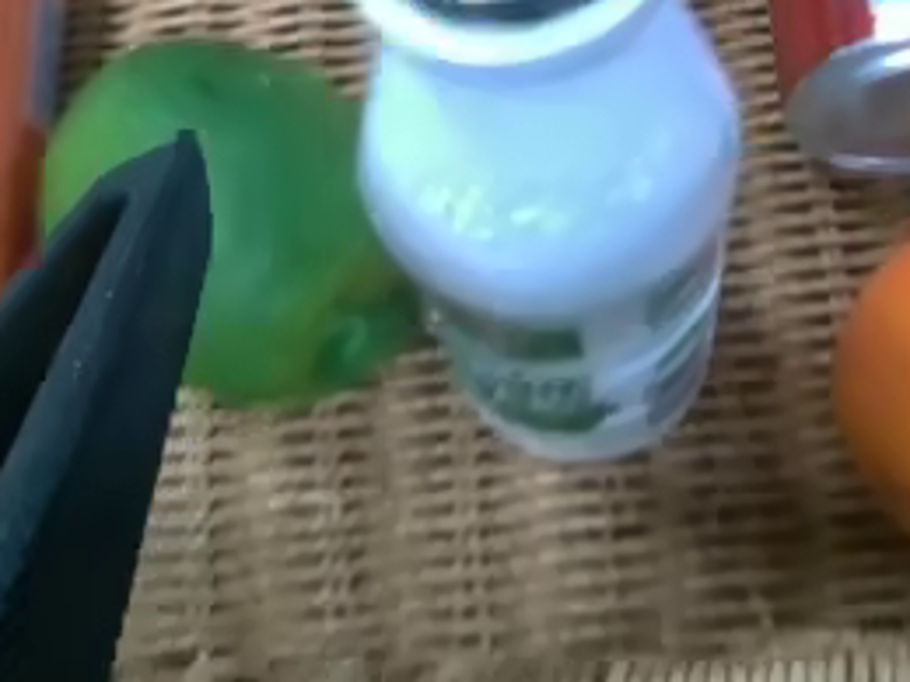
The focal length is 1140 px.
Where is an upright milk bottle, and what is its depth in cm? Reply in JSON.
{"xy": [547, 173], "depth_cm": 13.2}
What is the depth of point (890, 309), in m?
0.194
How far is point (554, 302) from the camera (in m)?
0.148
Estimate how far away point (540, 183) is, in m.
0.133
